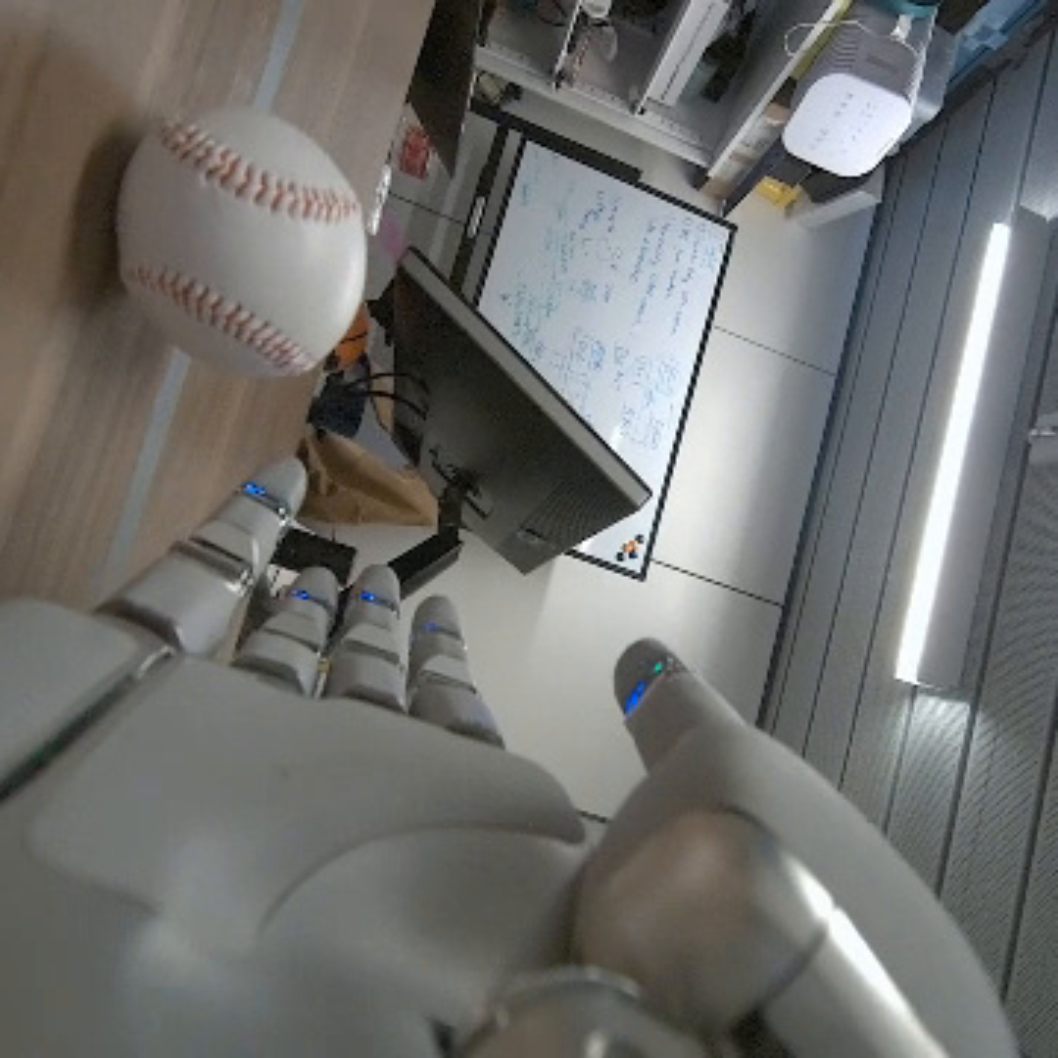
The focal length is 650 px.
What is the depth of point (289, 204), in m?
0.177
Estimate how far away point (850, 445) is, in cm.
236.1
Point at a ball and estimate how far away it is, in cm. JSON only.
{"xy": [236, 210], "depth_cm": 17.1}
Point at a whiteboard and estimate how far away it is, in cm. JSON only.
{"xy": [609, 260], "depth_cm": 216.7}
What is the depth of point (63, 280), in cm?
17.7
